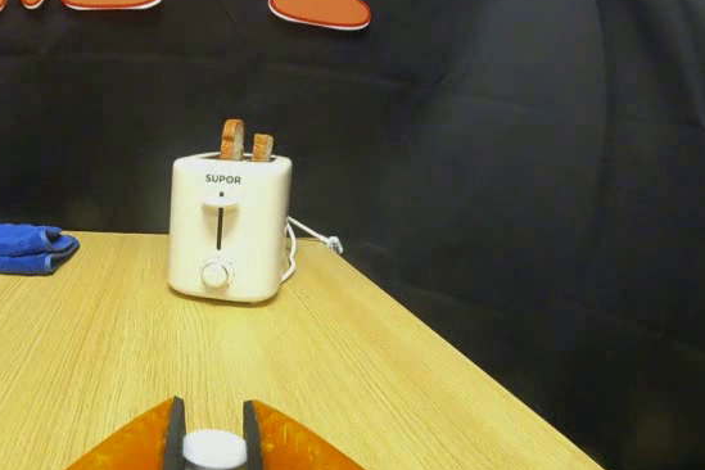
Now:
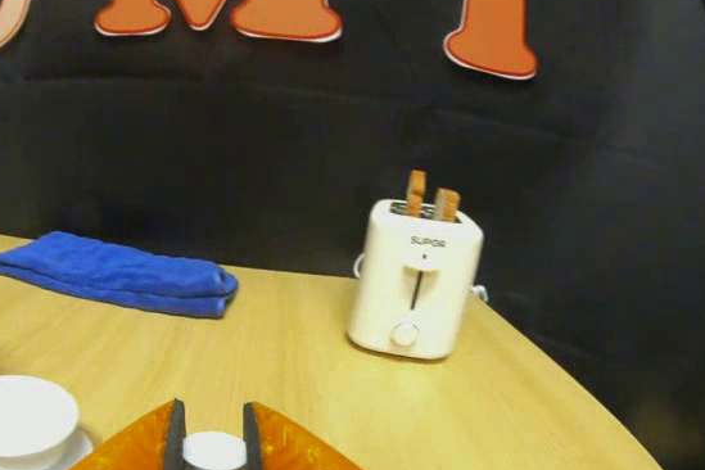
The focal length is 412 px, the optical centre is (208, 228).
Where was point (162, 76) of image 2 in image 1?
[2, 54]
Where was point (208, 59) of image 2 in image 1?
[43, 35]
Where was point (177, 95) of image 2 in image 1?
[13, 71]
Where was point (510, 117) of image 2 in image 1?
[345, 67]
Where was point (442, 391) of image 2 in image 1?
[263, 334]
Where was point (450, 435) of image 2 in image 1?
[257, 371]
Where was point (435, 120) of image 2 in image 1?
[261, 74]
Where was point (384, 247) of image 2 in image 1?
[184, 188]
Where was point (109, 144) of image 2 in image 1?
out of view
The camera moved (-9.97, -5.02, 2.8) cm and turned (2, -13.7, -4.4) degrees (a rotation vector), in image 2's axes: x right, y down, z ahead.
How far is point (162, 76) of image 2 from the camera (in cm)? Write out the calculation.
Same point in image 1: (2, 54)
Lens distortion: too large to triangulate
Depth by eye ≈ 58.8 cm
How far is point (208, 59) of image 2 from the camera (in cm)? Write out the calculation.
Same point in image 1: (43, 35)
Lens distortion: too large to triangulate
Depth by eye ≈ 56.6 cm
